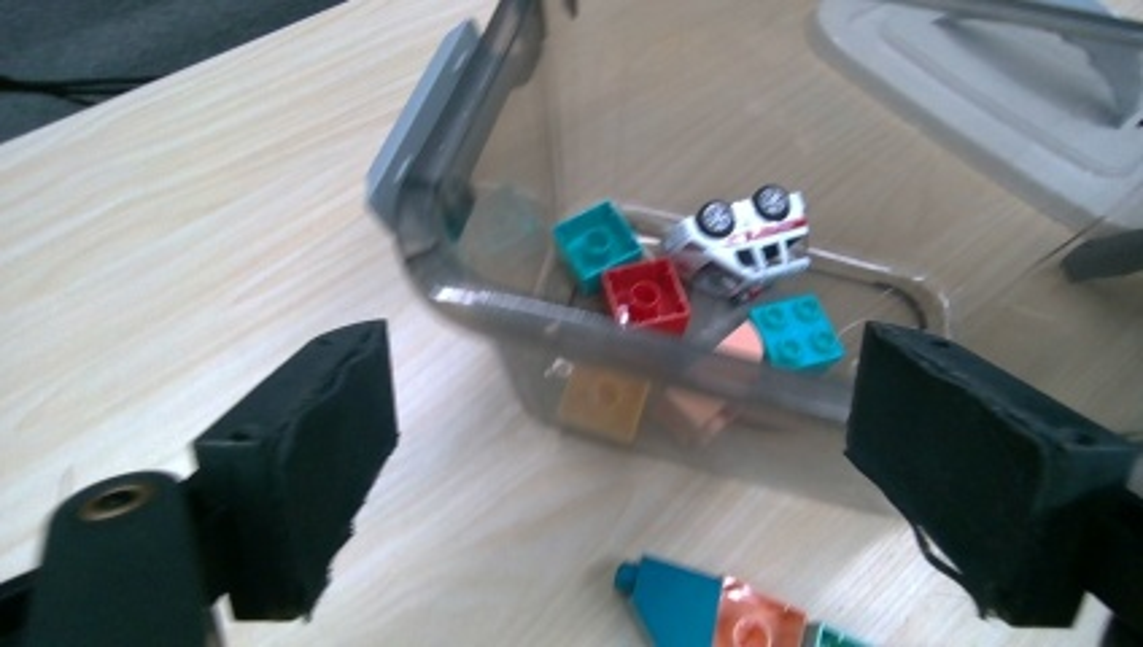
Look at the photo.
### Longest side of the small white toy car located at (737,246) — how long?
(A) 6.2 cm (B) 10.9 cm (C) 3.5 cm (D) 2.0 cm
A

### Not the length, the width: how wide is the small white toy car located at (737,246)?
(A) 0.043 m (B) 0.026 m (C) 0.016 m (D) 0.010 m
A

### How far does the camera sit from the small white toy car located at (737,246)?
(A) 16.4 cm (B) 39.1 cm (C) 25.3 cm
C

